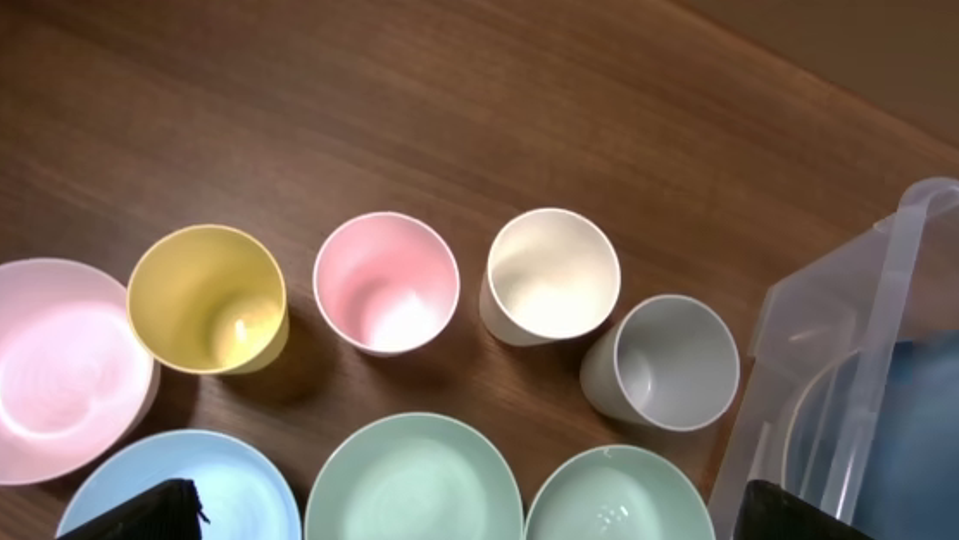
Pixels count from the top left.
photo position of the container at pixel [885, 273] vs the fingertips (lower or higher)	higher
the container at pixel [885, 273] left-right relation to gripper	right
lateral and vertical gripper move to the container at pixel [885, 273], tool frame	0.219 metres to the right, then 0.039 metres down
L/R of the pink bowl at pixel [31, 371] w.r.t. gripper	left
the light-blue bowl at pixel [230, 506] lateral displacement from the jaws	0.144 metres to the left
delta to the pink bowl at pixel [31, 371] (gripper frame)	0.265 metres to the left, then 0.107 metres down, then 0.212 metres forward
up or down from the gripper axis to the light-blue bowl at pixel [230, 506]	down
